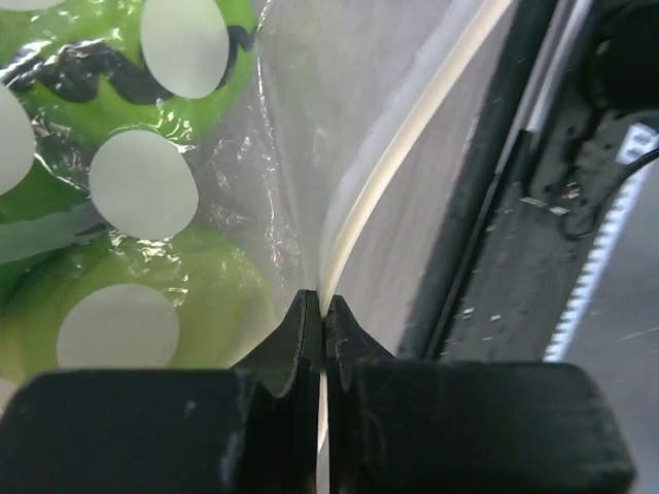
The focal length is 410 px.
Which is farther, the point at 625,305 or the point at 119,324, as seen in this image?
the point at 625,305

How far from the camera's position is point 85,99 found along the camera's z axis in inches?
4.03

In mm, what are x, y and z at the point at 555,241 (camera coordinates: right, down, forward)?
(169, -6, 301)

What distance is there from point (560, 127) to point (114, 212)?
0.27 metres

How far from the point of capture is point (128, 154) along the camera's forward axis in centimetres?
10.8

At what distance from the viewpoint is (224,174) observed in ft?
0.67

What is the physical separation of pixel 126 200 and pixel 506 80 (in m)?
0.24

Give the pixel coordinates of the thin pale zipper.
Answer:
[412,124]

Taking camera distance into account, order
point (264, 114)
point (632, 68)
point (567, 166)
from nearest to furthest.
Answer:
point (264, 114) < point (632, 68) < point (567, 166)

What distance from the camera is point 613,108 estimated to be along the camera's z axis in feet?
0.85

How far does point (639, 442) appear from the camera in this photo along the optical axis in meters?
0.46

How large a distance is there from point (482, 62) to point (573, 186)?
0.384 ft

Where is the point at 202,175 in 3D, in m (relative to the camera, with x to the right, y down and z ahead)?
(-0.063, -0.036, 0.198)

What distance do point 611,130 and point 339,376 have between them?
304mm

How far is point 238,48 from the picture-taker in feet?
0.41

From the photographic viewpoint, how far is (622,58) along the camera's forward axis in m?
0.24

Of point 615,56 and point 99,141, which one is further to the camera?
point 615,56

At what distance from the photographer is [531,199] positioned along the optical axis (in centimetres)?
27.9
